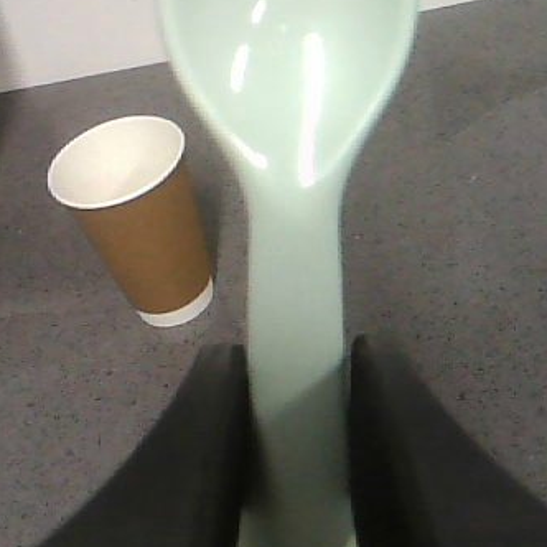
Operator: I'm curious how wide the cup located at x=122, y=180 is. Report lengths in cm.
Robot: ~7.3 cm.
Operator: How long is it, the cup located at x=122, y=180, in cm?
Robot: ~14.5 cm.
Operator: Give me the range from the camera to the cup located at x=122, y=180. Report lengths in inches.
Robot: ~22.2 in.
